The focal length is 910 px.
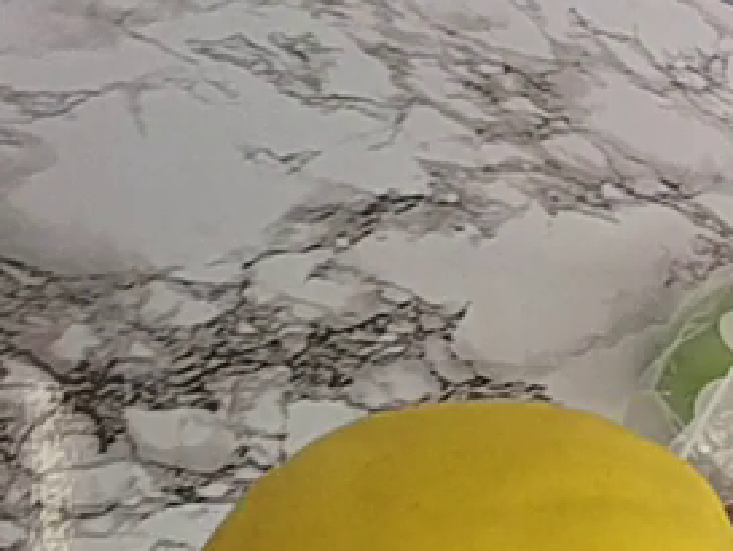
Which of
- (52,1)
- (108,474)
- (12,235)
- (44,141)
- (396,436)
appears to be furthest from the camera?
(52,1)

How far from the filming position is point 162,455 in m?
0.292

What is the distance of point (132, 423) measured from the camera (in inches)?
11.53

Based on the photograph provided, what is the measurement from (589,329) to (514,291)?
0.043m

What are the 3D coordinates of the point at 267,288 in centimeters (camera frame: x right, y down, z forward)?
(-3.7, 0.5, 34.0)

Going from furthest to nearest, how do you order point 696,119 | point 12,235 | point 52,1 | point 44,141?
point 696,119, point 52,1, point 44,141, point 12,235

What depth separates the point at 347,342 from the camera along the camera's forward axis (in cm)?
34.6

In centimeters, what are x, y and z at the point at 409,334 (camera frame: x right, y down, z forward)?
(1.7, 2.4, 36.1)

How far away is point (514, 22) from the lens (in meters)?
0.491

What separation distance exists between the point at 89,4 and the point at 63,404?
0.176 metres

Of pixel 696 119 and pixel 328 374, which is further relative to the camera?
pixel 696 119

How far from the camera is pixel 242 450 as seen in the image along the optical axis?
12.04 inches

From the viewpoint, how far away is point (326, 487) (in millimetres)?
83

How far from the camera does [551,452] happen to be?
0.086 m

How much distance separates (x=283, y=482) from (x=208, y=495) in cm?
21.8

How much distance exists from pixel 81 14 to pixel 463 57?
19.5 centimetres

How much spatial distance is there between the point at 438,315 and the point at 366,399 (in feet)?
0.177

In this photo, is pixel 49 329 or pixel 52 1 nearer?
pixel 49 329

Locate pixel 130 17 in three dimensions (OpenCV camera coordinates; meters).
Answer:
(-0.101, -0.110, 0.368)

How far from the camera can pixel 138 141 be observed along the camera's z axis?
34.3 cm

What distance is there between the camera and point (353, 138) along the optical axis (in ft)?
1.294

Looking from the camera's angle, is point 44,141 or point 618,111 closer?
point 44,141

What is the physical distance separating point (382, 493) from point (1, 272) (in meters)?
0.249
